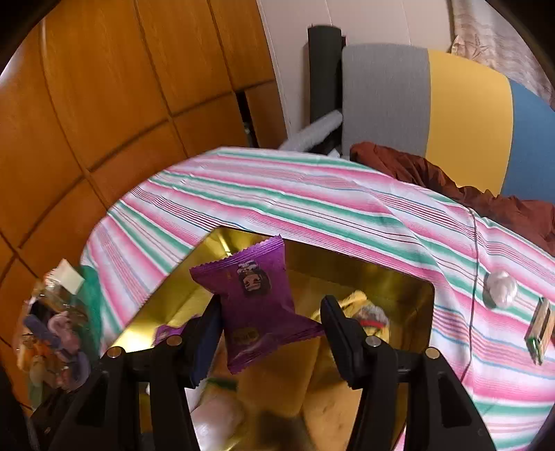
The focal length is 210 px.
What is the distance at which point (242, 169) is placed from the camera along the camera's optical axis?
0.499 metres

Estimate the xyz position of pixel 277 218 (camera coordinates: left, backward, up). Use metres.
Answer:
(-0.008, -0.343, 0.037)

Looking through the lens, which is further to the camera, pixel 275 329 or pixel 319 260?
pixel 319 260

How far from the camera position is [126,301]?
28.1 cm

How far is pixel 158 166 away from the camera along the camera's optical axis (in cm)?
71.0

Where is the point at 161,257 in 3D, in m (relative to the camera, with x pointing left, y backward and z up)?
(0.196, -0.341, -0.027)

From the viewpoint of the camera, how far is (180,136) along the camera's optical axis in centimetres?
74.2

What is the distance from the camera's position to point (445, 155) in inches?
22.21

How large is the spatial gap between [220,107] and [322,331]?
102.8cm

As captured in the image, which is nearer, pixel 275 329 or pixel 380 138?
pixel 275 329

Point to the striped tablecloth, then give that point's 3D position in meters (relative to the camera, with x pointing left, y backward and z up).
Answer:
(278, 194), at (-0.010, -0.388, 0.087)

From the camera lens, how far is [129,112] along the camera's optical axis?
521 millimetres

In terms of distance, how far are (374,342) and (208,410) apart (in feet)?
0.479

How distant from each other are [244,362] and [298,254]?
158mm

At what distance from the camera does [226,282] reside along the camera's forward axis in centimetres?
11.0

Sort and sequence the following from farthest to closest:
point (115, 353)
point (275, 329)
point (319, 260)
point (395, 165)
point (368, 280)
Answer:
1. point (395, 165)
2. point (319, 260)
3. point (368, 280)
4. point (275, 329)
5. point (115, 353)

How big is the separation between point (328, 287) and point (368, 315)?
3.34 inches

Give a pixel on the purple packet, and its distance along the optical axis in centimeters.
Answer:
[258,305], 10.4 centimeters

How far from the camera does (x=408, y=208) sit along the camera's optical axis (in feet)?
0.950

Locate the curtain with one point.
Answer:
[500, 38]
